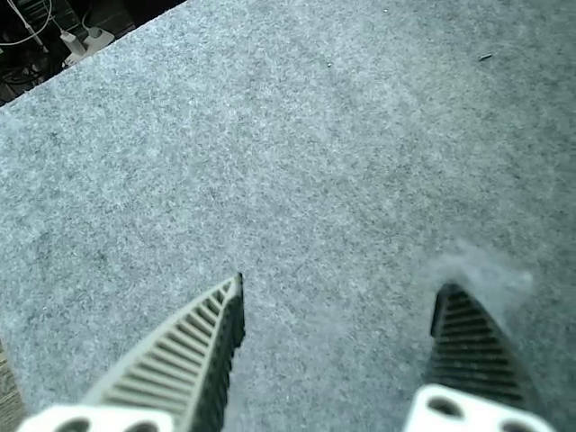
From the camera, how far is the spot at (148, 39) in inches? 10.5 in
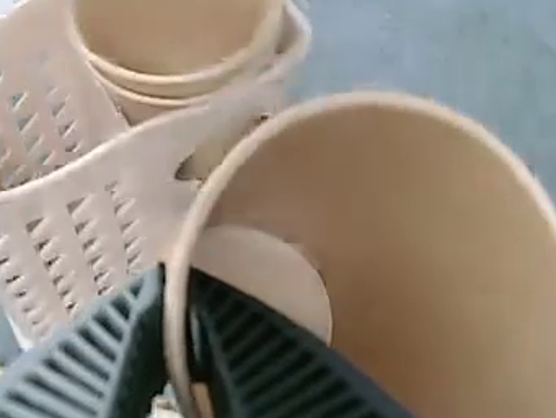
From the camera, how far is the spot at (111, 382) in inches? 3.9 in
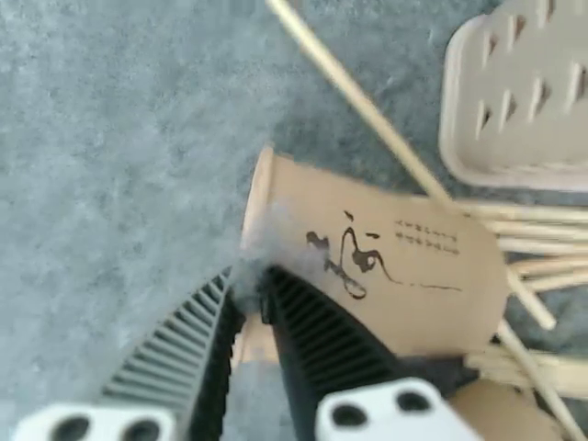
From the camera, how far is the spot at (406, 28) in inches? 6.4 in
